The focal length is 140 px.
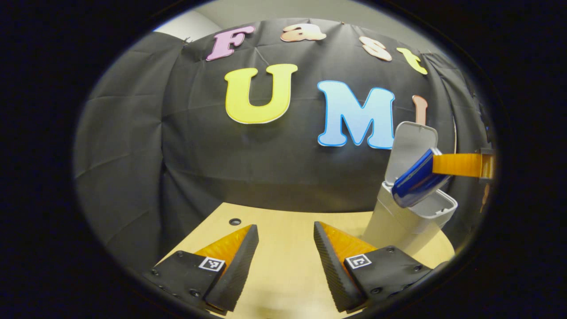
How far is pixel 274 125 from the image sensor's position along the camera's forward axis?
0.556 m

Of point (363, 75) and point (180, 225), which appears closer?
point (363, 75)

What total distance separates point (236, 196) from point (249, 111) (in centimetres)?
46.6

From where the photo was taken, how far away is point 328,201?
0.608 meters

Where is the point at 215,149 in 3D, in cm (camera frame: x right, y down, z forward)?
(-32.0, -7.3, 61.4)

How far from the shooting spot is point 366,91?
0.454m

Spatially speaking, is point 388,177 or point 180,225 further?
point 180,225

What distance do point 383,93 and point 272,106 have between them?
1.621ft

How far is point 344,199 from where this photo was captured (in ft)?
1.940

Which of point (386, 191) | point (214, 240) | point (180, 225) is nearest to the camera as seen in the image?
point (386, 191)

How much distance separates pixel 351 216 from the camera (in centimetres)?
59.1

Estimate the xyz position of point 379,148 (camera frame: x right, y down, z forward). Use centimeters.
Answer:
(39.6, -6.8, 48.5)

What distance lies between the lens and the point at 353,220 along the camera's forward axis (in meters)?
0.564

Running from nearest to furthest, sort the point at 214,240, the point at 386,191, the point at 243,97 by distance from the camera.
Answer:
the point at 386,191 < the point at 214,240 < the point at 243,97

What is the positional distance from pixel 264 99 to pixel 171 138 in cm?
62.1

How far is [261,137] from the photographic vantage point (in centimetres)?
57.4

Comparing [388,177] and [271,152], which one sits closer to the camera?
[388,177]

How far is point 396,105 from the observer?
0.427 metres

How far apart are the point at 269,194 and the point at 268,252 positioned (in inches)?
11.88

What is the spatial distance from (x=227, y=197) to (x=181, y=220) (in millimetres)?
527

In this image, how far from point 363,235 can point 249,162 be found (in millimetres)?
579

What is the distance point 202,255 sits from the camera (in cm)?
7.1

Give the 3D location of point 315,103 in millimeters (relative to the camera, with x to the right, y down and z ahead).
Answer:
(128, -272, 512)
